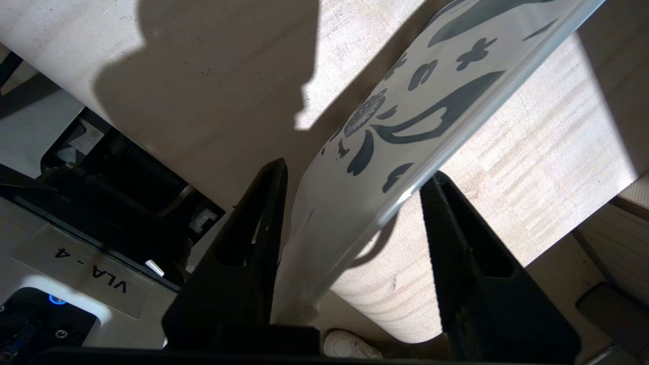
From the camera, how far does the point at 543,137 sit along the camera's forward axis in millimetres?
195

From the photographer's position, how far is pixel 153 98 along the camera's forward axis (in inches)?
5.99

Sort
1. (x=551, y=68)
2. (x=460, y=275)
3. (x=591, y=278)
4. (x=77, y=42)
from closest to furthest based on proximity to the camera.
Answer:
(x=460, y=275)
(x=77, y=42)
(x=551, y=68)
(x=591, y=278)

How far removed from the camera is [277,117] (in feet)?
0.541

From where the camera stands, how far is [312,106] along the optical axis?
0.165 meters

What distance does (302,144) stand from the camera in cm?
17.3

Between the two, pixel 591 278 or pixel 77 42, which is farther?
pixel 591 278

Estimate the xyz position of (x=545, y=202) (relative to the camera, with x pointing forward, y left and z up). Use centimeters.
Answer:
(21.2, -14.3, -1.2)

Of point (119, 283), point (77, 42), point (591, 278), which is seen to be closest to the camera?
point (77, 42)

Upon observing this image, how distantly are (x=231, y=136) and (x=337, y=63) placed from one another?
0.063 metres

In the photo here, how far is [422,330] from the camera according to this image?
241 millimetres

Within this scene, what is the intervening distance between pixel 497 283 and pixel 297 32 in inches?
5.10

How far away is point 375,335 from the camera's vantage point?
49.76 inches

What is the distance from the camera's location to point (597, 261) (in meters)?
1.041

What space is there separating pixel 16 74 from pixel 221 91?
684mm

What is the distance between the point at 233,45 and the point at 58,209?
0.839ft

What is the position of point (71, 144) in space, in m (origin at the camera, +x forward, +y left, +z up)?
(0.619, 0.484, 0.074)

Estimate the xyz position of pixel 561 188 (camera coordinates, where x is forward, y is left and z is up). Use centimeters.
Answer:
(21.1, -15.2, -0.3)

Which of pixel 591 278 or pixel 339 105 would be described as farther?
pixel 591 278

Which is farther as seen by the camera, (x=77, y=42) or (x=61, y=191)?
(x=61, y=191)

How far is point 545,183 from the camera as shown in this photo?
206mm

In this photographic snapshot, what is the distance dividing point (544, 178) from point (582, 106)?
0.046 meters

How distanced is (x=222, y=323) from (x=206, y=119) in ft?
0.393
